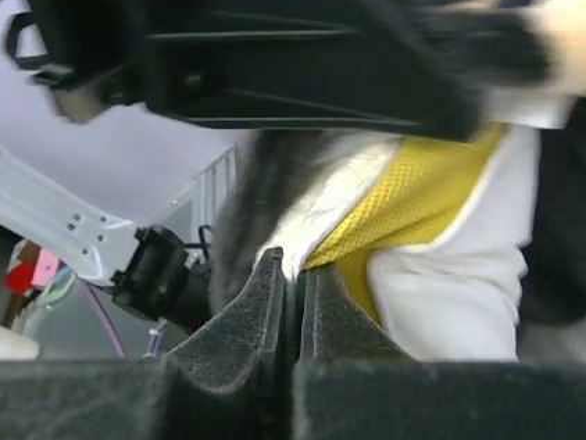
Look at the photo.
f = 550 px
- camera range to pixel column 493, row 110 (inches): 5.2
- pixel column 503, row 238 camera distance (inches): 6.5
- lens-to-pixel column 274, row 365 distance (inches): 3.0
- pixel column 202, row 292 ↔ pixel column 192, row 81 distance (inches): 19.2
